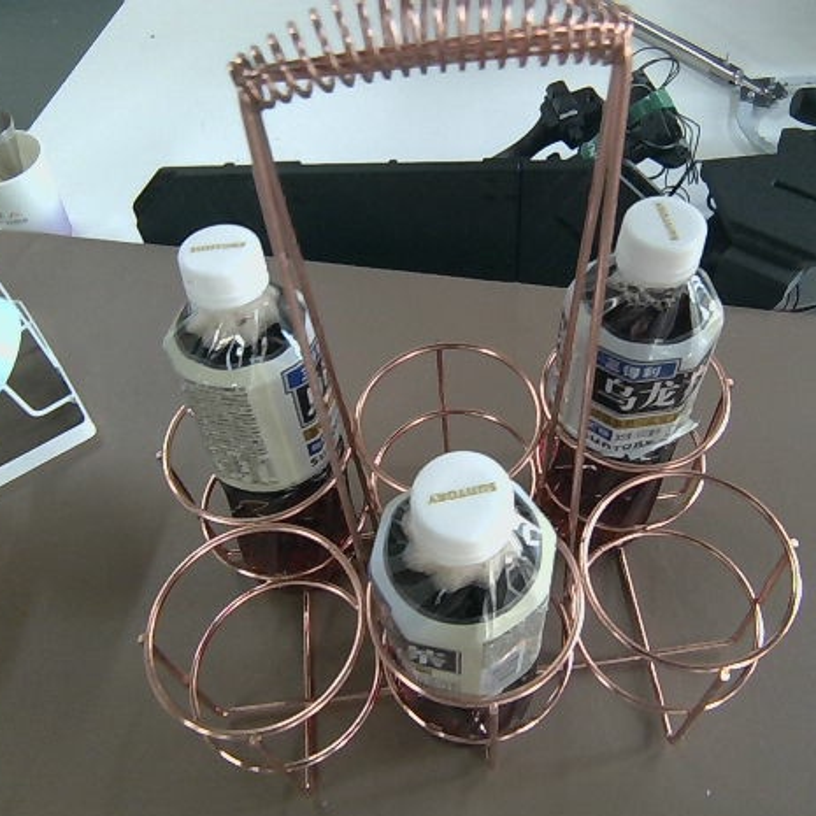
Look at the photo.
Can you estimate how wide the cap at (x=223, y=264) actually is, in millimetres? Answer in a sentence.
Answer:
Edge to edge, the cap at (x=223, y=264) spans 29 millimetres.
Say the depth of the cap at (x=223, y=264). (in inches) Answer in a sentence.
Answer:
Measured from the camera, the cap at (x=223, y=264) is 11.5 inches away.
